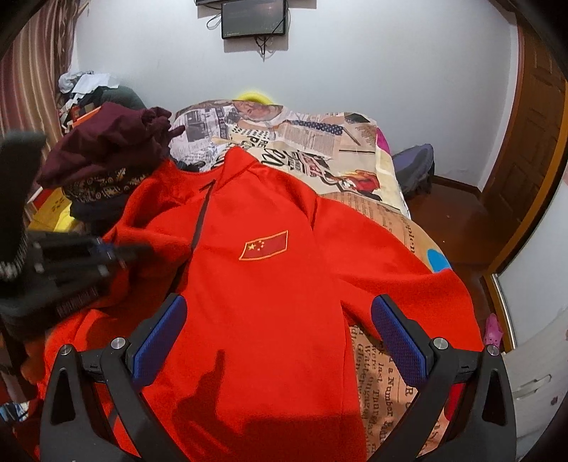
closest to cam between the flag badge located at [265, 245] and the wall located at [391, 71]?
The flag badge.
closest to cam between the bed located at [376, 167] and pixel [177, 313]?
Pixel [177, 313].
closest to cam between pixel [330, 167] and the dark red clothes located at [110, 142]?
The dark red clothes located at [110, 142].
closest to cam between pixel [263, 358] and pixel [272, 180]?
Pixel [263, 358].
